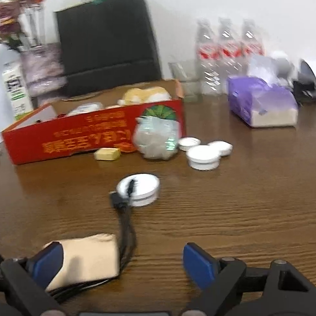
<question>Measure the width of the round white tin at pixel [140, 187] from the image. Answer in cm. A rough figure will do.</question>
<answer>4</answer>
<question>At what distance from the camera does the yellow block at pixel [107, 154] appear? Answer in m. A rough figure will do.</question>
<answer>0.34</answer>
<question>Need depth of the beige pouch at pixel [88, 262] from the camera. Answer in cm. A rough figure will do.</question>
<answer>17</answer>
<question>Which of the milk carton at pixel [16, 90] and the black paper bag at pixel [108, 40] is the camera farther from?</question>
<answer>milk carton</answer>
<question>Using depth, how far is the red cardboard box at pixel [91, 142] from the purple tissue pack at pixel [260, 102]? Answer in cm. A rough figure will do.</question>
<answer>28</answer>
